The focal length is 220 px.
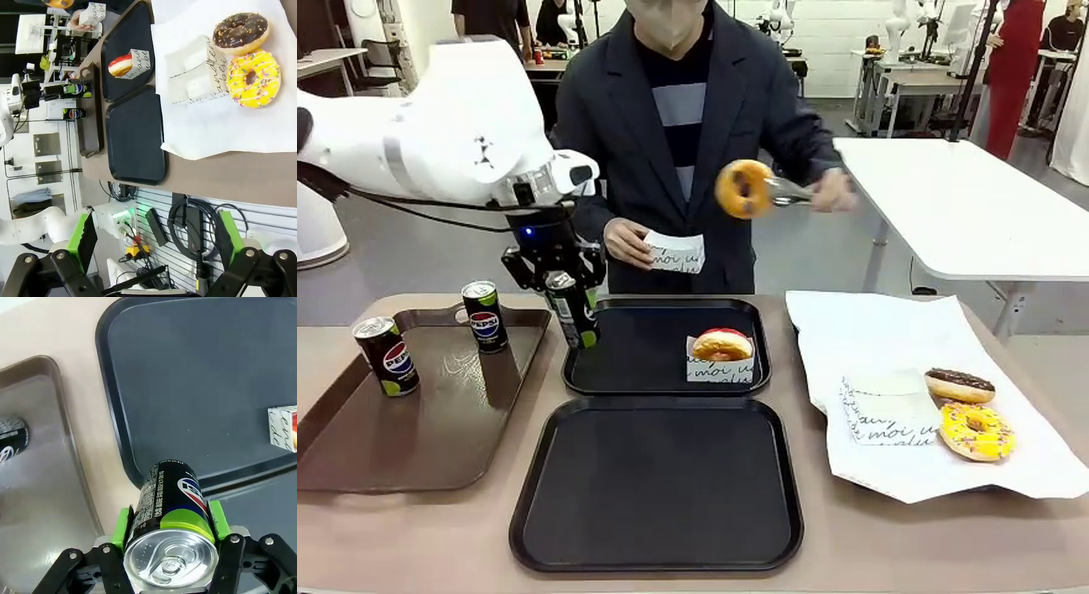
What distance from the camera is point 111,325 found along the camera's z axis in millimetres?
249

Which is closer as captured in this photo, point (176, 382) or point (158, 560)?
point (158, 560)

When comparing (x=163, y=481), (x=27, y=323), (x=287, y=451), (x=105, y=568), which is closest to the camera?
(x=105, y=568)

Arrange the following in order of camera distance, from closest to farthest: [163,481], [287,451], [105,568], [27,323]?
1. [105,568]
2. [163,481]
3. [27,323]
4. [287,451]

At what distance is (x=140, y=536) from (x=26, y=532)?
0.942ft

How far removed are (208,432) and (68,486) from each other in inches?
7.86

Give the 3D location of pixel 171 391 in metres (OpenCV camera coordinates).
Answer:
(0.027, -0.067, 0.270)

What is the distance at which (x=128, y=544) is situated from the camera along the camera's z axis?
10.1 centimetres

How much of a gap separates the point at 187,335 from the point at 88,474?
22.1 cm

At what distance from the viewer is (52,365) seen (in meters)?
0.236

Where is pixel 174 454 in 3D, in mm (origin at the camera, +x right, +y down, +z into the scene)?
(34, 11, 286)

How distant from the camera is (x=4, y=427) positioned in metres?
0.208

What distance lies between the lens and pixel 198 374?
267mm

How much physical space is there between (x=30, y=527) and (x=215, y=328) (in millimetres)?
387

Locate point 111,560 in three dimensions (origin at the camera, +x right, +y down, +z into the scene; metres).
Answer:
(-0.017, 0.051, 0.089)

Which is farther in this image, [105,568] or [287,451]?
[287,451]

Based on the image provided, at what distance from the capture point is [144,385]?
0.874ft

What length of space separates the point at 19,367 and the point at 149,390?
167 millimetres

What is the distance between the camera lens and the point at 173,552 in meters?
0.099

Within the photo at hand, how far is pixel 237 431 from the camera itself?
0.284m

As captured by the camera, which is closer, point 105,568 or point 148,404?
point 105,568

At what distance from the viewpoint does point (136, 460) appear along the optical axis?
0.931ft

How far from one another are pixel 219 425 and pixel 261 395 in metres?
0.076
